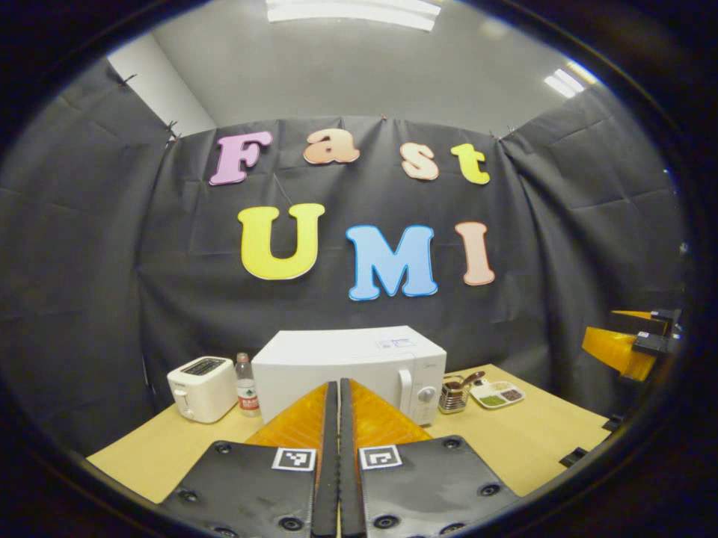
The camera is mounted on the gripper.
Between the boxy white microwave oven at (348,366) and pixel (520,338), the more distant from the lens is pixel (520,338).
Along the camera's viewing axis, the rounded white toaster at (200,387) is 44 cm out.
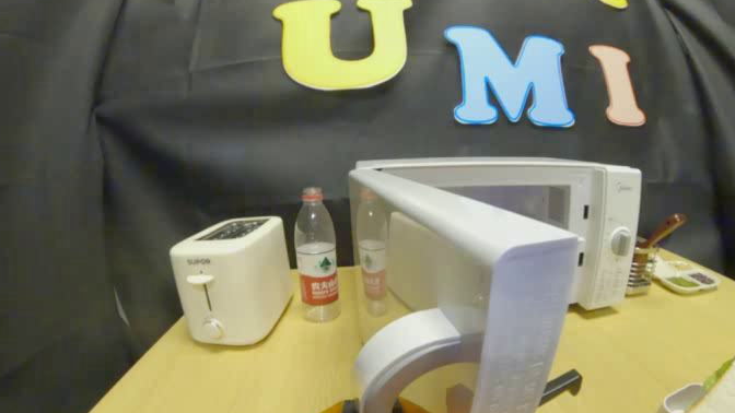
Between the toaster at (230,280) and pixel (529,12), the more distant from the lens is pixel (529,12).
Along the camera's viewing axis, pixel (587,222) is 46 cm out.
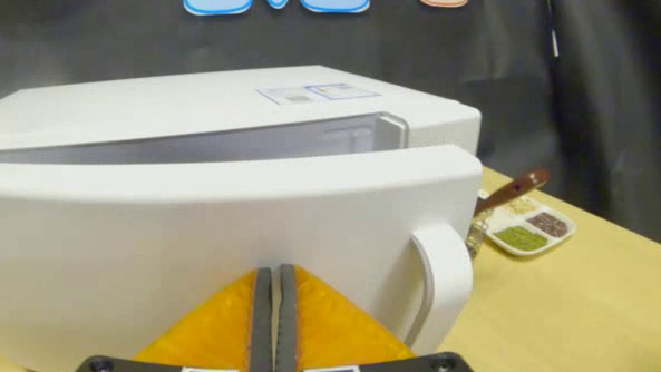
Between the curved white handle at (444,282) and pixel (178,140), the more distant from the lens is pixel (178,140).
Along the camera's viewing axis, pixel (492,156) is 88 cm out.
